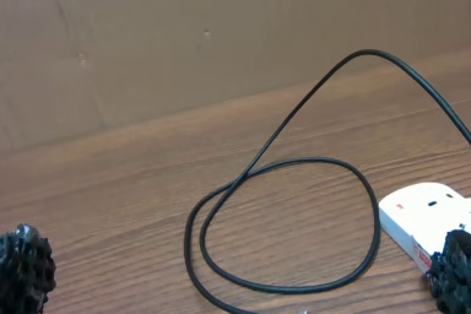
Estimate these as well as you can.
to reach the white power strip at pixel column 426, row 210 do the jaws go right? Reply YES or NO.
YES
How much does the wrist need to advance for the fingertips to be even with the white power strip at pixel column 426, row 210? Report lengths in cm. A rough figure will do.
18
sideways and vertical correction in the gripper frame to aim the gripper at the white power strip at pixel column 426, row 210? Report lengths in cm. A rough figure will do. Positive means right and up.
14, -13
